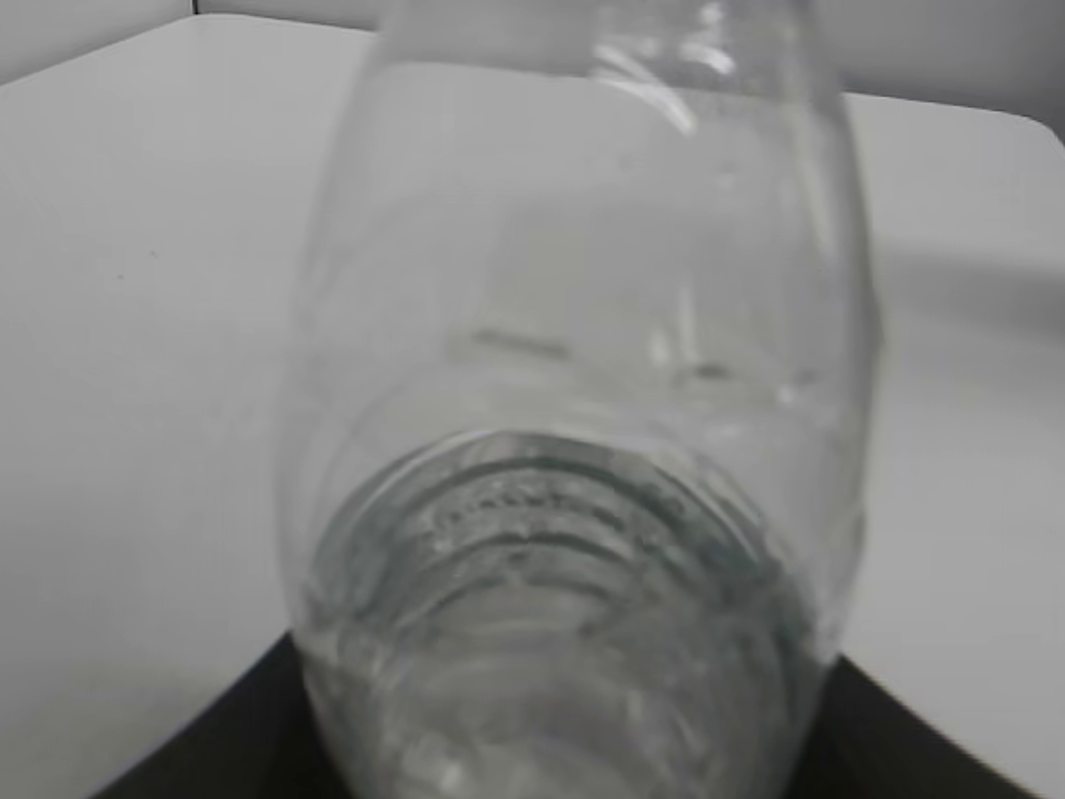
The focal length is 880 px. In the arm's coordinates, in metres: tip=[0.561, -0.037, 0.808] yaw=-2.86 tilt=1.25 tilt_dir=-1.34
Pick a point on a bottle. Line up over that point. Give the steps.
Bottle: at (577, 403)
Going straight down, the gripper lands: below the picture
Offset right in the picture ≈ 0.021 m
Offset up in the picture ≈ 0.136 m
Picture right, in the arm's axes = (cos(yaw), sin(yaw)) = (cos(-2.86), sin(-2.86)) = (-0.961, -0.278)
Picture up, in the arm's axes = (-sin(yaw), cos(yaw)) = (0.278, -0.961)
Move = offset right × picture right + offset up × picture up = 0.021 × (-0.961, -0.278) + 0.136 × (0.278, -0.961) = (0.018, -0.137) m
New position = tip + move = (0.561, -0.037) + (0.018, -0.137) = (0.579, -0.174) m
Distance to move = √(0.018² + (-0.137)²) = 0.138 m
Lined up before the move (within 0.02 m)? 0.138 ≥ 0.02, so no
